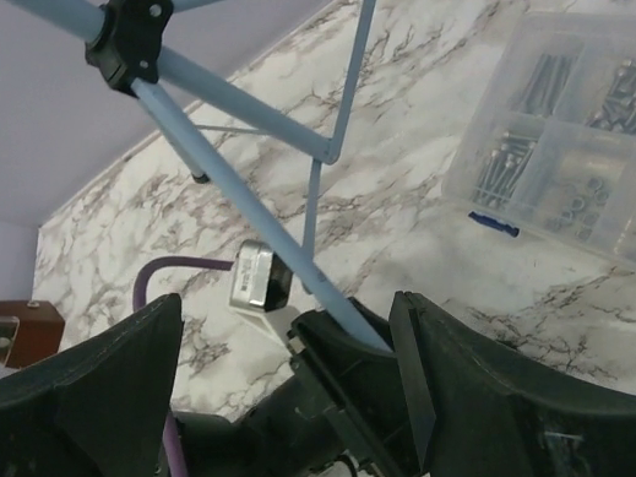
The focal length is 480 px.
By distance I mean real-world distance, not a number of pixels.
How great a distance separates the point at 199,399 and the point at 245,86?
36.5cm

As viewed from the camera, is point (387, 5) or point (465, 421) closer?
point (465, 421)

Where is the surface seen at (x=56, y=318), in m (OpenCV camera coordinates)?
(-0.425, 0.129, 0.767)

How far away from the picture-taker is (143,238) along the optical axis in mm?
657

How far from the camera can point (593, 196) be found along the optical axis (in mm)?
287

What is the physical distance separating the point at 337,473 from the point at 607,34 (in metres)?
0.36

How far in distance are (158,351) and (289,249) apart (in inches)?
6.14

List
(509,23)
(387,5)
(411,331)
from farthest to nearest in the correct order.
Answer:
1. (387,5)
2. (509,23)
3. (411,331)

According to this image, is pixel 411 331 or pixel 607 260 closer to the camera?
pixel 411 331

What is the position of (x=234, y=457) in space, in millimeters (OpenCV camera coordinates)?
(-48, 126, 272)

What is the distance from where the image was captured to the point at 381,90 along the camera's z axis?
17.35 inches

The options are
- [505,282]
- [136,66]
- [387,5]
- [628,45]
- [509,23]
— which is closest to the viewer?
[136,66]

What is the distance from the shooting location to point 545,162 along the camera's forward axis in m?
0.29

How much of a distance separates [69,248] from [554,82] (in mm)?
777

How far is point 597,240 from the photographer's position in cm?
29.4

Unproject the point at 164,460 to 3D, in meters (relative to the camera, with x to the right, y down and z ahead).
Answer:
(-0.074, 0.106, 0.227)

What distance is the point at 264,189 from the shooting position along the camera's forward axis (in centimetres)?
51.7

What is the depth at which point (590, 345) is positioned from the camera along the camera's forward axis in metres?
0.29

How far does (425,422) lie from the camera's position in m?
0.12

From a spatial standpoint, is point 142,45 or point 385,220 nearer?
point 142,45

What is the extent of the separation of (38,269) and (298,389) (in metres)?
0.79

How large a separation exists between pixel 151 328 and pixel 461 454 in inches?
2.99

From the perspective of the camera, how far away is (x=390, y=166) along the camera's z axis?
41.6 centimetres
